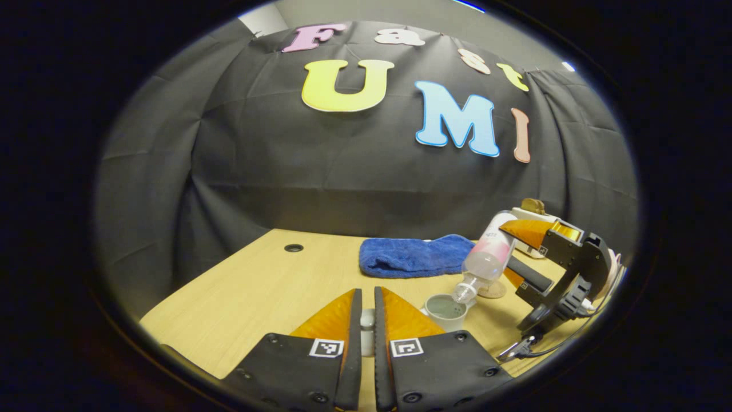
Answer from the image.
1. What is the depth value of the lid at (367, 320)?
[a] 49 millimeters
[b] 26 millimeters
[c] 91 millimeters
c
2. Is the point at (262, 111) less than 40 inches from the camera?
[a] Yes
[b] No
a
